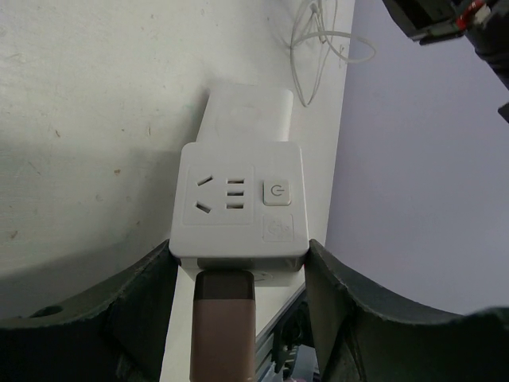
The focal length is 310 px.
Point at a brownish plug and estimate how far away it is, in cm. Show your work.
Location: (224, 319)
Edges: (192, 326), (255, 326)
Span in pixels = 255 − 192 = 63 px
Real span ≈ 2.5 cm
Distance from the camera = focal length × real span / span in pixels = 310 × 2.5 / 63 = 12.3 cm
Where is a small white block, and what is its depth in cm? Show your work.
Location: (245, 115)
Edges: (204, 112), (291, 112)
Span in pixels = 291 − 204 = 87 px
Real span ≈ 5.4 cm
Distance from the camera = focal length × real span / span in pixels = 310 × 5.4 / 87 = 19.2 cm
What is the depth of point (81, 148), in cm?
12.9
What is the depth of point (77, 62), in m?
0.123
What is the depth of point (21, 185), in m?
0.110
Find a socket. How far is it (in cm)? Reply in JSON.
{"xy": [239, 200], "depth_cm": 13.8}
